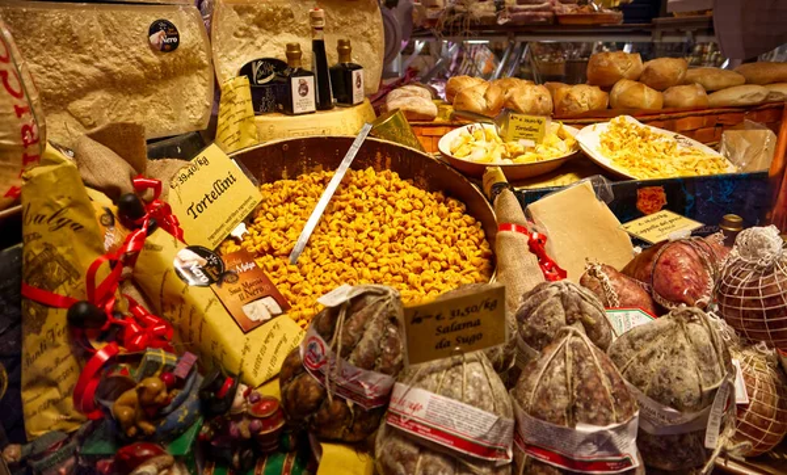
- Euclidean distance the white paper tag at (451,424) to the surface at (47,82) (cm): 81
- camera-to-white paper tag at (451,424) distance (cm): 64
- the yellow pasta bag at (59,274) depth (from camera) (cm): 72
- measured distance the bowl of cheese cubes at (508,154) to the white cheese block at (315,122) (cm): 35
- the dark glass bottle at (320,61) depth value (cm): 132
